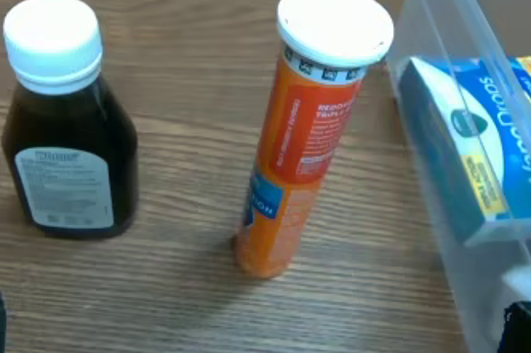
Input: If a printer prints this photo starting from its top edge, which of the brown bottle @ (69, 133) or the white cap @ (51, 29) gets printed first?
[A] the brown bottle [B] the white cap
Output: B
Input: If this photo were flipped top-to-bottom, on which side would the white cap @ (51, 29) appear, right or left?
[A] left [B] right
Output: A
